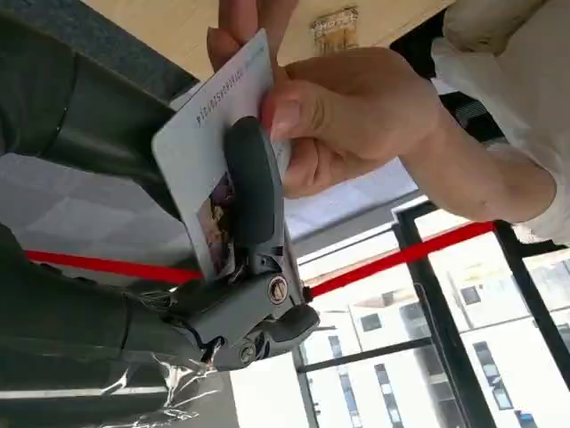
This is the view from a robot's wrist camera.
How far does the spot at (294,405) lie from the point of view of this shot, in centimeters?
The camera is 347.4 cm from the spot at (294,405).
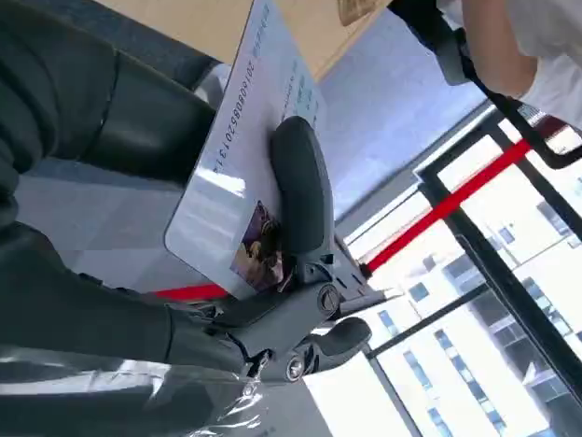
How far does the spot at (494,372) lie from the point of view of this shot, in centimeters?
The camera is 322.8 cm from the spot at (494,372).
